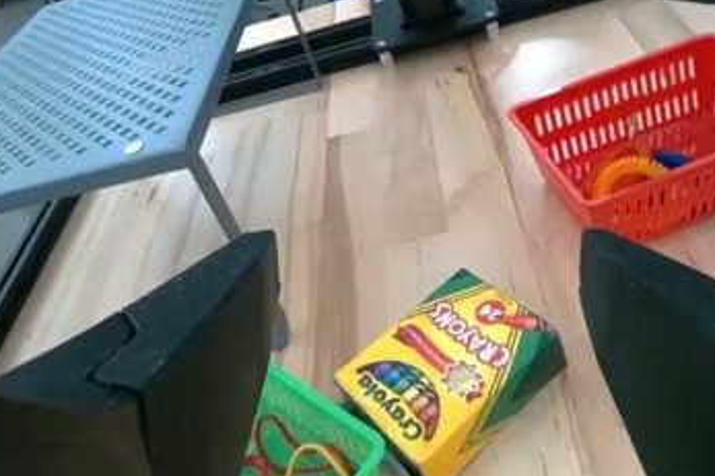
**Is the red tray seen at 711,104 to the gripper's left or to its right?
1. left
2. right**
2.

**hmm, the box seen at 456,367... left of my hand or right?
1. left
2. right**
2.

**Advance the TCP 10 cm along its approach direction: would it remain short of the red tray seen at 711,104?
1. No
2. Yes**
2.

**how far do I still have to push forward to be even with the box seen at 456,367
1. 10.5 cm
2. 3.6 cm
3. 17.9 cm
4. 6.2 cm**
3.

